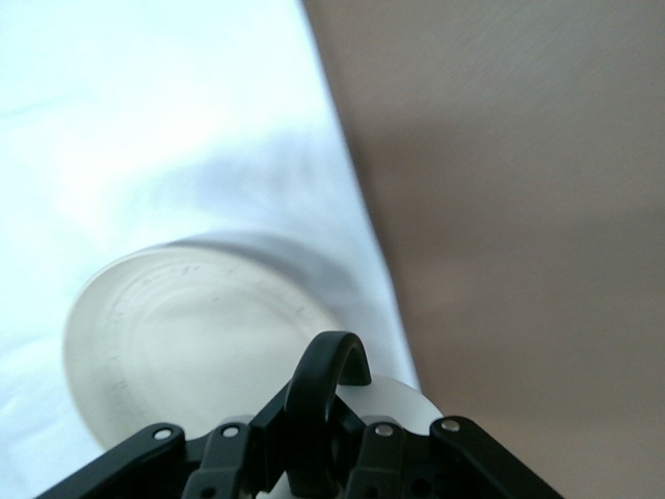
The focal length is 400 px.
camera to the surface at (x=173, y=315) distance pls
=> The surface at (x=173, y=315) lies at roughly 0.288 m from the camera.
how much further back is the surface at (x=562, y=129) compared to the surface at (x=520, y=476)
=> In this image, the surface at (x=562, y=129) is behind the surface at (x=520, y=476) by roughly 0.118 m.
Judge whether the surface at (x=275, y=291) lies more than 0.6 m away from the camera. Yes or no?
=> No
